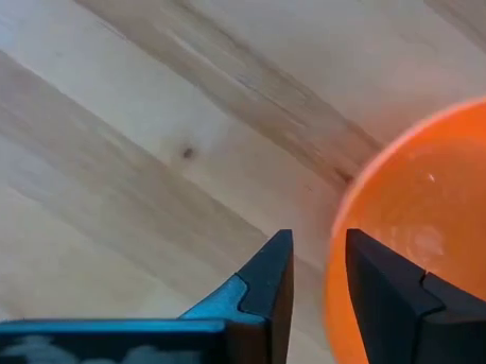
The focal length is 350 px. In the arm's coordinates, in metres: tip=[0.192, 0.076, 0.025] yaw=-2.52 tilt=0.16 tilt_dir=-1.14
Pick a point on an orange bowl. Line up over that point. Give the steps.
Orange bowl: pixel (466, 212)
Where the gripper would land: (316, 214)
Error right in the image ≈ 0.063 m
Error up in the image ≈ 0.002 m
Image right, in the arm's axes = (cos(yaw), sin(yaw)) = (cos(-2.52), sin(-2.52)) = (-0.813, -0.582)
Image up, in the arm's axes = (-sin(yaw), cos(yaw)) = (0.582, -0.813)
Move = error right × image right + error up × image up = 0.063 × (-0.813, -0.582) + 0.002 × (0.582, -0.813) = (-0.050, -0.038) m
Goal = tip + move = (0.192, 0.076) + (-0.050, -0.038) = (0.142, 0.038) m
Distance to move = √((-0.050)² + (-0.038)²) = 0.063 m
Lined up before moving (within 0.02 m)? 0.063 ≥ 0.02, so no
